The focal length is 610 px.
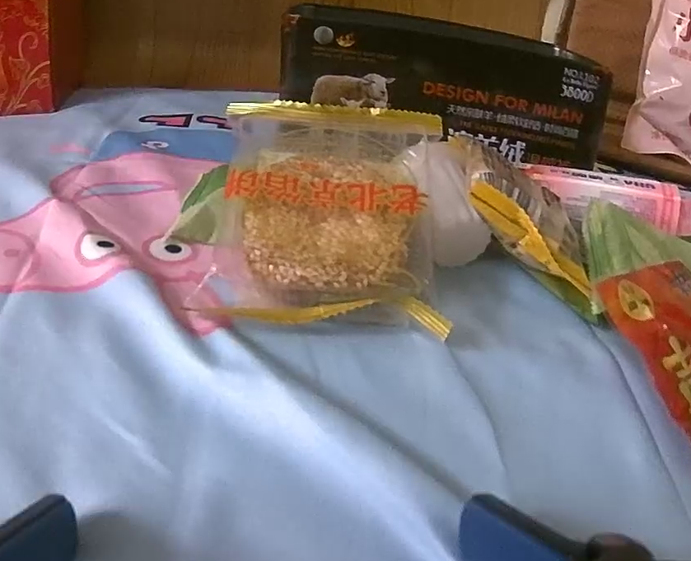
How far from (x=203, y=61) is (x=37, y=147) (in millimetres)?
220

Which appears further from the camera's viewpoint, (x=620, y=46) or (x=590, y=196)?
(x=620, y=46)

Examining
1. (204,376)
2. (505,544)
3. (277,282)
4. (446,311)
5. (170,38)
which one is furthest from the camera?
(170,38)

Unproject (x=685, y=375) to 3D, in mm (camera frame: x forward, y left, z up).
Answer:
(200, -127, -31)

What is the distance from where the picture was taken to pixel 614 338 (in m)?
0.240

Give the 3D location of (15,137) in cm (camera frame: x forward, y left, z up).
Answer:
(35.8, 21.5, 10.2)

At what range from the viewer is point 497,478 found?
0.561ft

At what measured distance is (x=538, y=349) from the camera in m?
0.225

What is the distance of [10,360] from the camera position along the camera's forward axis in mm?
181

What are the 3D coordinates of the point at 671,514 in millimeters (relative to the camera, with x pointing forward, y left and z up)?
(168, -108, -71)

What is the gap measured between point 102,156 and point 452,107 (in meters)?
0.207

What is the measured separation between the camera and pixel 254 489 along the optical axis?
15.7 centimetres

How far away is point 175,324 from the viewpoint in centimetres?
20.2

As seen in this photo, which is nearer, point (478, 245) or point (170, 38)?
point (478, 245)

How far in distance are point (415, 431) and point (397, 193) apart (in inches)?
3.68

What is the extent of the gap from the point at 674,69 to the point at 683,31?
37mm

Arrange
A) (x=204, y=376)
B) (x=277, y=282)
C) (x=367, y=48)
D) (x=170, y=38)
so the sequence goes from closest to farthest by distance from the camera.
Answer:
(x=204, y=376)
(x=277, y=282)
(x=367, y=48)
(x=170, y=38)

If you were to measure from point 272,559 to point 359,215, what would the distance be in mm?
130

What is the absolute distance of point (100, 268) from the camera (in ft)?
0.741

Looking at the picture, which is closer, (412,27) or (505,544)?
(505,544)

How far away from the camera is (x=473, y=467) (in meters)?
0.173

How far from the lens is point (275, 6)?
50.8 cm

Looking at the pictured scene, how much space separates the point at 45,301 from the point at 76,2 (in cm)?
35.3
